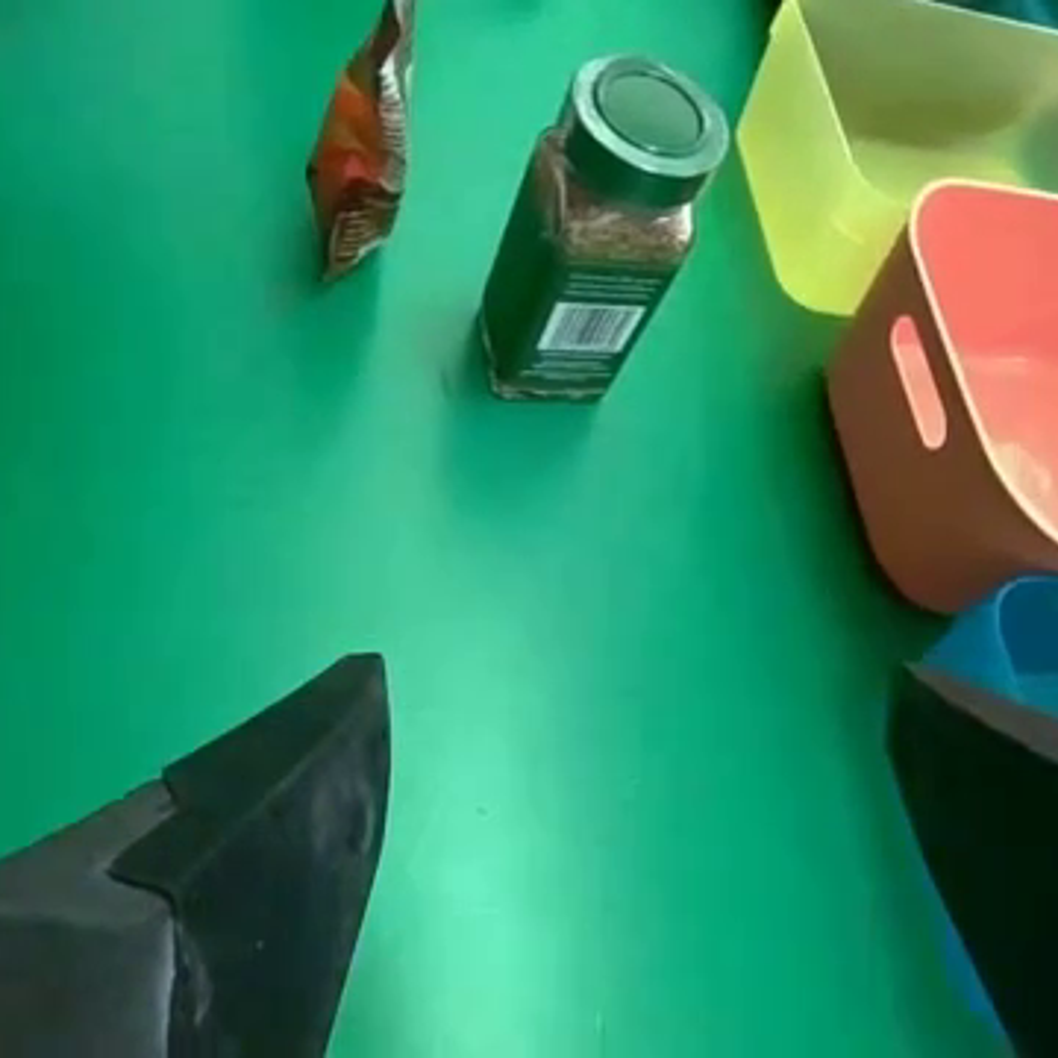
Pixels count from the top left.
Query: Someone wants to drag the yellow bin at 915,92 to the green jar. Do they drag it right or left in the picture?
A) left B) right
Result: A)
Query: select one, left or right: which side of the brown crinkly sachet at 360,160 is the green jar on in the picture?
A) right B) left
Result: A)
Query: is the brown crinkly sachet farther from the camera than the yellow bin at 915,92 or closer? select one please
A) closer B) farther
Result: A)
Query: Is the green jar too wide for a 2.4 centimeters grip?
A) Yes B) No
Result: A)
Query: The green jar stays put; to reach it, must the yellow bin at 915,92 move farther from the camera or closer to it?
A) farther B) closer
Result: B)
